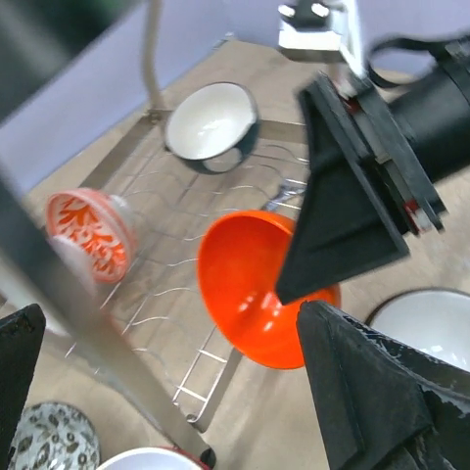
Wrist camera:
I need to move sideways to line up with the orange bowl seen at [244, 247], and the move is 4.0 cm to the right.
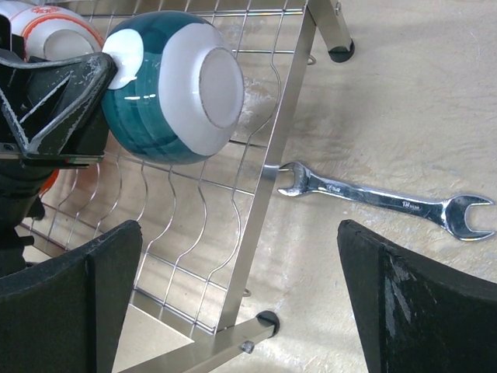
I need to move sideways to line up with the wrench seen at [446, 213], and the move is 15.5 cm to the right.
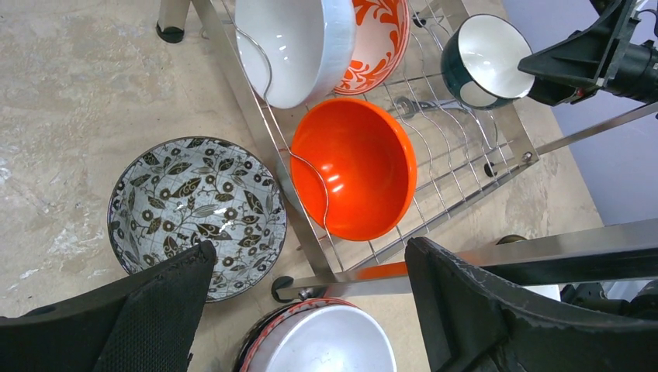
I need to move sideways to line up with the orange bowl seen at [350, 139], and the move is 2.1 cm to the right.
